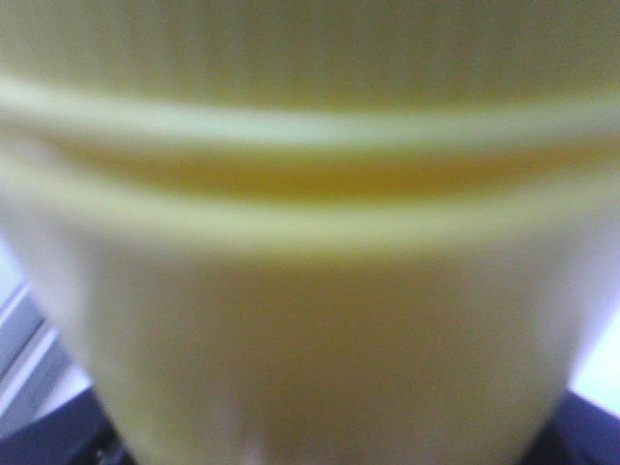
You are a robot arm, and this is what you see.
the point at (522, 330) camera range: 12 cm.
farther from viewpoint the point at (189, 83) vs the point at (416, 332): The point at (189, 83).
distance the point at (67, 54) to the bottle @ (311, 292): 17 cm.
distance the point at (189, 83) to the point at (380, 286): 16 cm.
